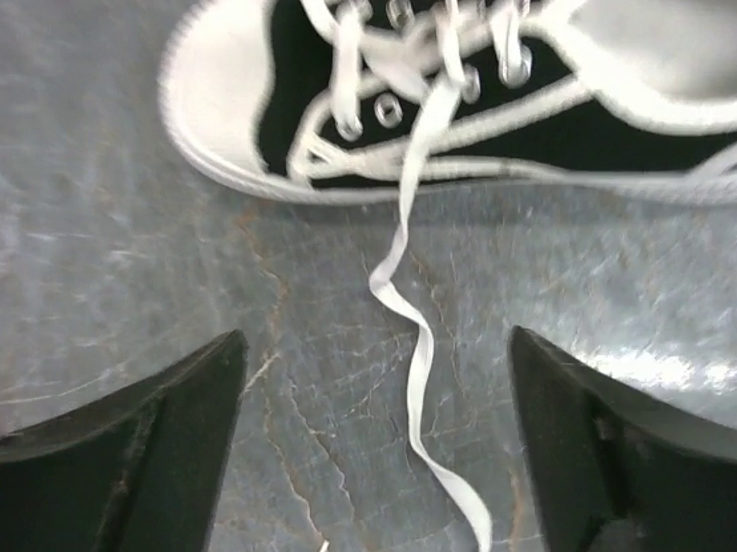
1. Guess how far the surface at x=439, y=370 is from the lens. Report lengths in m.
0.228 meters
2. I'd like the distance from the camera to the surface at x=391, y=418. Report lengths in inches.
9.2 inches
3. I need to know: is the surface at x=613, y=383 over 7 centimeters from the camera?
yes
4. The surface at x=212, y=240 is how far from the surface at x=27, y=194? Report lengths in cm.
9.8 centimeters
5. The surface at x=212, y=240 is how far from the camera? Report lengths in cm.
24.2 centimeters
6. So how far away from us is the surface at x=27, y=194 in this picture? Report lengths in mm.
256 millimeters
